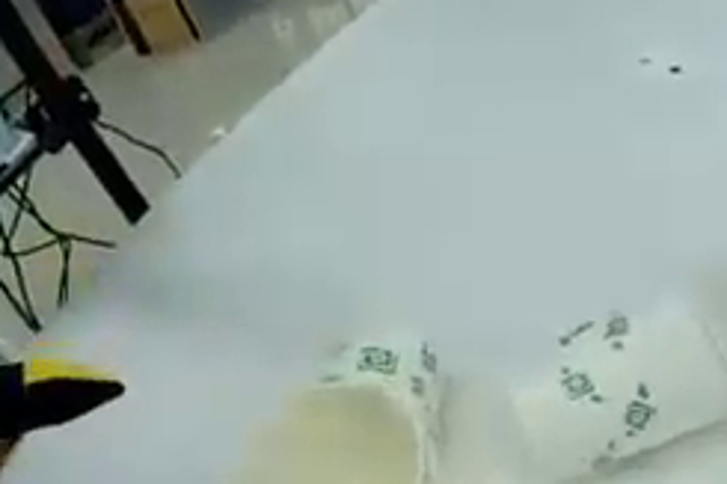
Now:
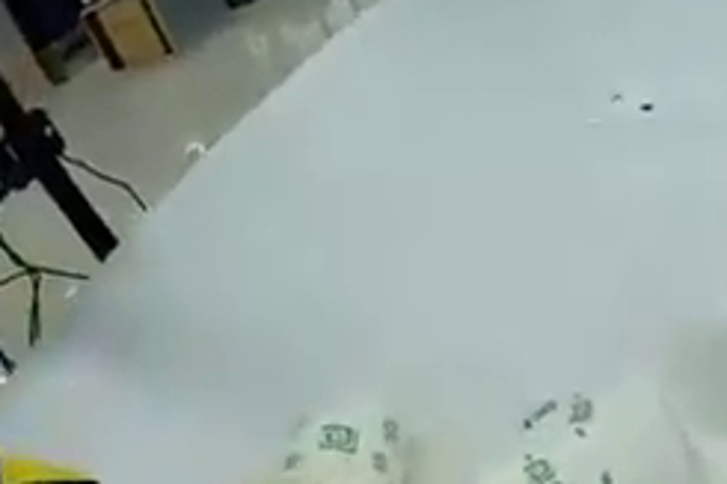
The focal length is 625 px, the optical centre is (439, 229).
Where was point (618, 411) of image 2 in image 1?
[653, 328]
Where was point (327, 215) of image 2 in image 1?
[362, 170]
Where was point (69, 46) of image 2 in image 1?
[94, 32]
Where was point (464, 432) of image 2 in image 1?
[498, 365]
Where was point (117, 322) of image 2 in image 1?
[147, 278]
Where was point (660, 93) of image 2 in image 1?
[688, 56]
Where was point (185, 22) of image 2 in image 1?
[211, 8]
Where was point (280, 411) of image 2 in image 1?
[314, 351]
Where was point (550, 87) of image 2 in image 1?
[580, 52]
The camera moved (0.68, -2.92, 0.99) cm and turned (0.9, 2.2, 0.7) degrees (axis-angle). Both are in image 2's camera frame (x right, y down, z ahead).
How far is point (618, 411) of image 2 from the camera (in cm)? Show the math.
Match in image 1: (653, 328)
Lens distortion: too large to triangulate
Depth ≈ 22.2 cm
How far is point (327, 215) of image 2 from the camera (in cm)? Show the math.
Match in image 1: (362, 170)
Lens distortion: small
Corrected for the turn = (362, 170) rotated by (-0.9, -2.2, -0.7) degrees = (337, 181)
Parallax in y = 181 - 215 = -34 px
Pixels from centre = 181 - 229 = -48 px
Depth = (focal length · move down - pixels from centre · move ahead) / parallax = (625 · (-2.92) - (-48) · 0.99) / (-34) = (-1825 - (-47.52)) / (-34) = -1777.48 / (-34) = 52.3 cm
